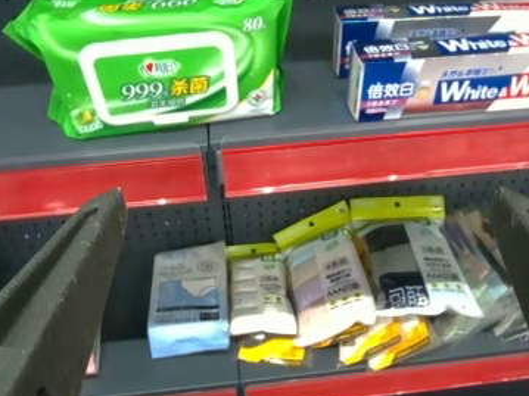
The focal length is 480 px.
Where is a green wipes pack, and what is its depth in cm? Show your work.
Position in the image: (159, 55)
Edges: (48, 69), (281, 46)
Size in pixels = sqrt((281 - 48)^2 + (69 - 46)^2) = 234 px
Actual size: about 18.5 cm
Distance = focal length * actual size / size in pixels = 480 * 18.5 / 234 = 37.9 cm
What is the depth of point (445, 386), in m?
0.860
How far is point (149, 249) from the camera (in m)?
0.884
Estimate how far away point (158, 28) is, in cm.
36.2
